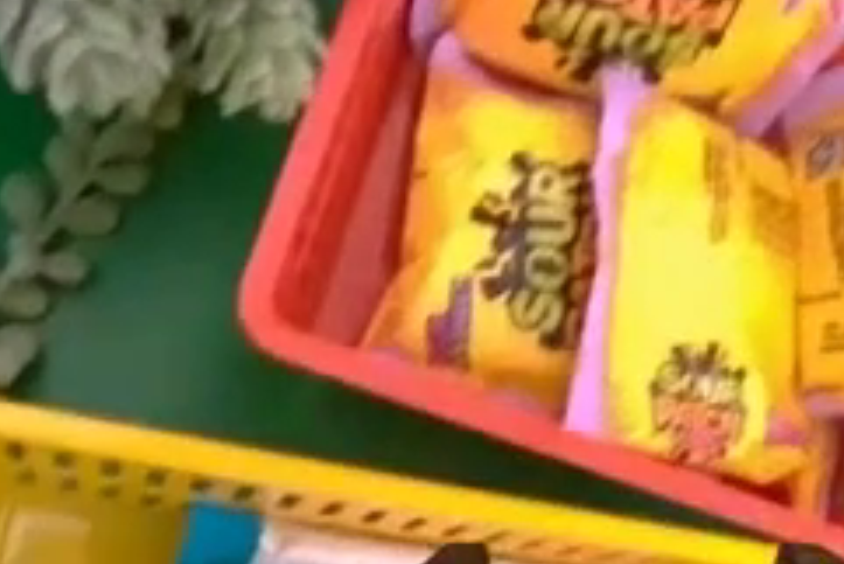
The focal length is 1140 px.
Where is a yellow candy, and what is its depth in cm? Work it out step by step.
Position in the image: (478, 317)
Endpoints: (408, 206), (592, 250)
Size in the image = sqrt((592 - 408)**2 + (250 - 206)**2) = 189 px
Real size ~ 3.7 cm
Distance from the camera = focal length * real size / size in the image = 1140 * 3.7 / 189 = 22.3 cm
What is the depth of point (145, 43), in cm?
14.7
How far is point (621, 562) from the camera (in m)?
0.198
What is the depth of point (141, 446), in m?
0.164
